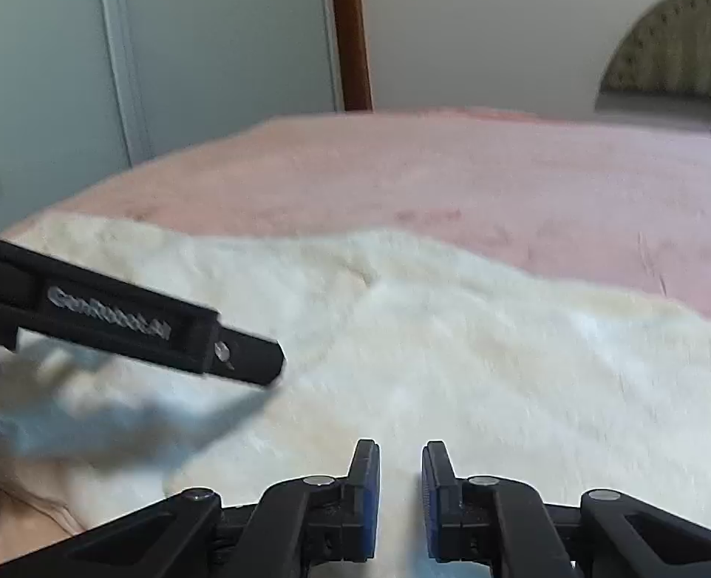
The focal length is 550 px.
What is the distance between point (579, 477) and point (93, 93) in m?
1.122

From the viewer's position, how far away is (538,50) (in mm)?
1394

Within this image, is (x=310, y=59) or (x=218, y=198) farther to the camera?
(x=310, y=59)

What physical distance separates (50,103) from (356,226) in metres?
0.820

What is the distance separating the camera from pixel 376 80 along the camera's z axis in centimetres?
171.0

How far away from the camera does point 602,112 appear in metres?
1.362

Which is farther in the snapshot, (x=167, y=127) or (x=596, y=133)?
(x=167, y=127)

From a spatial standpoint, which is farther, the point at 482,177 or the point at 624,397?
the point at 482,177

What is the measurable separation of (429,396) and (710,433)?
0.305ft

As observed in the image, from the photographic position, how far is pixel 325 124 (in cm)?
79.4

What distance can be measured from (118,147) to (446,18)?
100.4 cm

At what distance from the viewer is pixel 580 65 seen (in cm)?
134.3

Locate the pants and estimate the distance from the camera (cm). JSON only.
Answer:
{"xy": [553, 391], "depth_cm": 17.0}

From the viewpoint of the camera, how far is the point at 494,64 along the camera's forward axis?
147.9cm

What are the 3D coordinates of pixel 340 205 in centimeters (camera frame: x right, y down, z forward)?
(-1.3, -7.1, 46.8)

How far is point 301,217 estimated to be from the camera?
0.451 meters

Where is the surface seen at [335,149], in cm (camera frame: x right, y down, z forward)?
(-2.5, -16.4, 64.4)

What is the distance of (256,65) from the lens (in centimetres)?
137.7
